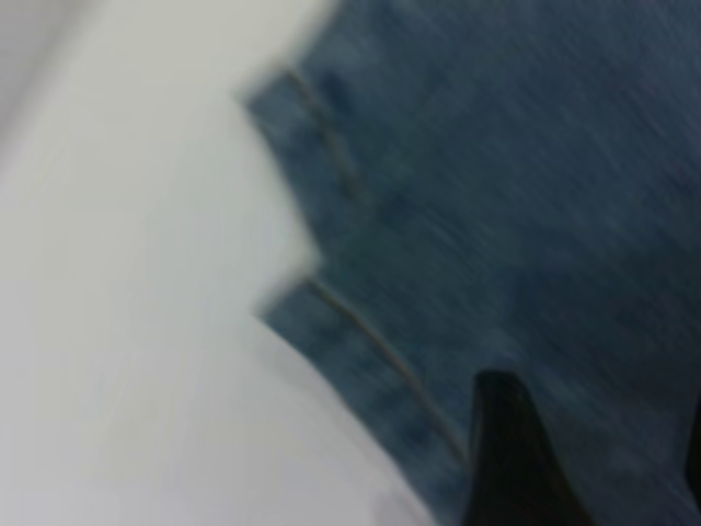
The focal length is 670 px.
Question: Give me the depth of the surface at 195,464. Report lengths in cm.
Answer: 18.9 cm

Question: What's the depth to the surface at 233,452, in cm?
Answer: 18.5 cm

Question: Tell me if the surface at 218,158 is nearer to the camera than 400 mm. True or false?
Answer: True

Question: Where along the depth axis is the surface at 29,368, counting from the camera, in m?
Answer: 0.216 m

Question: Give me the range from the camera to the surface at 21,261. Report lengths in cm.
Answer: 22.3 cm

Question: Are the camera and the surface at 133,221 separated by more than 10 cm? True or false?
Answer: True

